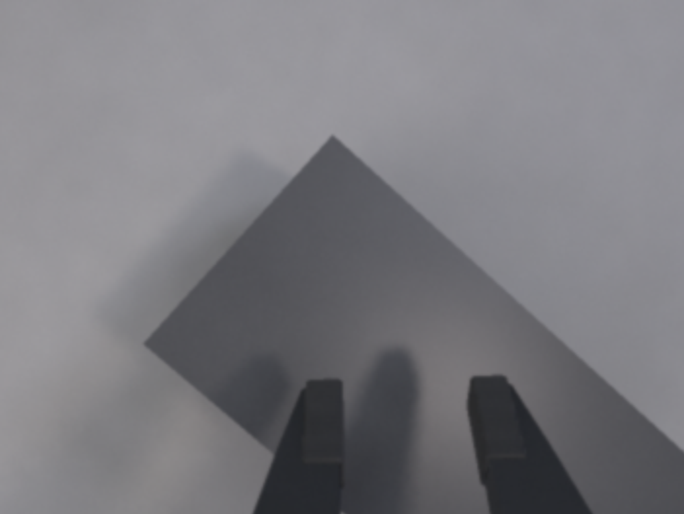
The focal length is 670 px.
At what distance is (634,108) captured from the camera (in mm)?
232

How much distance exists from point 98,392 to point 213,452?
0.126ft

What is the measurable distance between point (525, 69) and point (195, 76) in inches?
4.26

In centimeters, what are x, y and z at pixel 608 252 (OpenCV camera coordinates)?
(9.0, -0.2, 22.6)

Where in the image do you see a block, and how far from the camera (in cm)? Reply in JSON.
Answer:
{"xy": [406, 394], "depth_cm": 15.2}

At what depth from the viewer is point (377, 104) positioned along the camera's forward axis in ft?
0.721

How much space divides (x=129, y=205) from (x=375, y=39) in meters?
0.094

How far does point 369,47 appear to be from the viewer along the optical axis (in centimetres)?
22.1

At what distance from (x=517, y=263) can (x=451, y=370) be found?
79 mm

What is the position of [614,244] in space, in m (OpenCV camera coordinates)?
(0.092, -0.004, 0.227)

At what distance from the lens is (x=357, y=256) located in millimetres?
153

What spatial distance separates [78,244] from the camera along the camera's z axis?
0.666 ft

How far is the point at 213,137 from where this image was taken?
0.212 m

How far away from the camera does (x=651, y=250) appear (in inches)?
9.00

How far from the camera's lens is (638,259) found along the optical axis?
0.227 meters
